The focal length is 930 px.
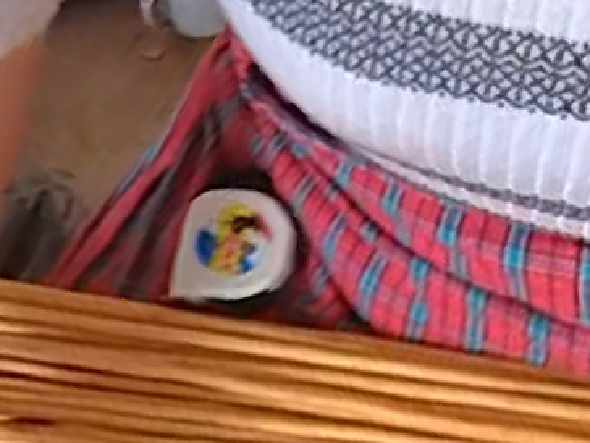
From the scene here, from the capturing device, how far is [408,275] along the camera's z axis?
380 millimetres

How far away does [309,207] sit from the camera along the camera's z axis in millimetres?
407

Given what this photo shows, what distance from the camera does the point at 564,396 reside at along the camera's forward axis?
1.214 feet

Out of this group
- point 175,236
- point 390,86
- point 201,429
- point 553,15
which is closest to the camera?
point 553,15

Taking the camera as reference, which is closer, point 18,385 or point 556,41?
point 556,41

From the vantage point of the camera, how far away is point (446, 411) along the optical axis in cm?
37.1

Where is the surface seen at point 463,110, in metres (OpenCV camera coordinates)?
(0.044, -0.029, 0.241)

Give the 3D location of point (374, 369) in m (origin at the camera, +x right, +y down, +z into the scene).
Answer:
(0.032, 0.060, 0.382)

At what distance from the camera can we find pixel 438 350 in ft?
1.26

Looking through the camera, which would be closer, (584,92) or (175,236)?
(584,92)

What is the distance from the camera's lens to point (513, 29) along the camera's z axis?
8.76 inches

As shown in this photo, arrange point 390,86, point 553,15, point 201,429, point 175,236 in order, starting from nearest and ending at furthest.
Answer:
1. point 553,15
2. point 390,86
3. point 201,429
4. point 175,236

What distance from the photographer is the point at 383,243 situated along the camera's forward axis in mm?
383

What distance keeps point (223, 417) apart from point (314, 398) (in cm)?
3.7

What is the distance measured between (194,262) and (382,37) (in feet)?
0.64

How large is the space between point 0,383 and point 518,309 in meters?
0.21

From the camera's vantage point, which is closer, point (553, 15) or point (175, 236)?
point (553, 15)

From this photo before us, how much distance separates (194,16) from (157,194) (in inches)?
23.71

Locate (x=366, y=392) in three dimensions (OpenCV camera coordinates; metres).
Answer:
(0.029, 0.069, 0.378)

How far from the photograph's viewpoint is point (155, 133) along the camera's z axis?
1010mm

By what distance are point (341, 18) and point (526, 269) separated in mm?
145

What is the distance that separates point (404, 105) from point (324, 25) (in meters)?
0.03

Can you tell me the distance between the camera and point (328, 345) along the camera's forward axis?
389mm
